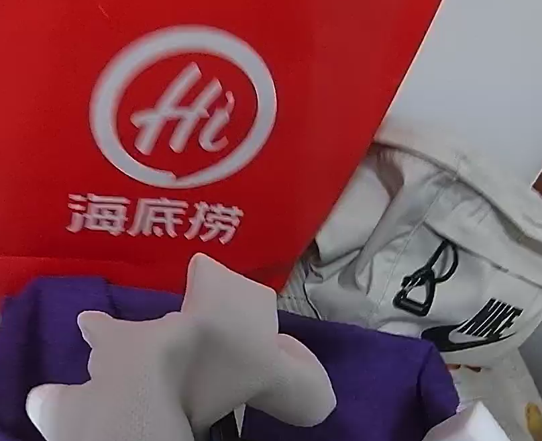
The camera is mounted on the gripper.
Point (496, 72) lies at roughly 15.7 inches from the camera.
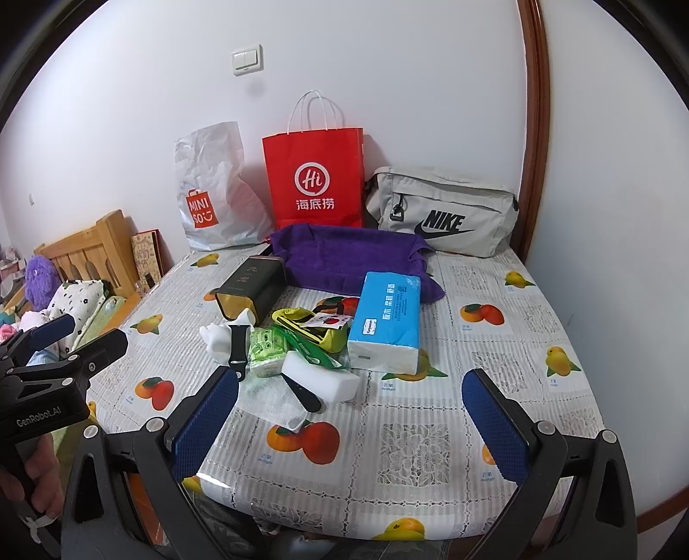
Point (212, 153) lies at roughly 19.3 inches from the camera.
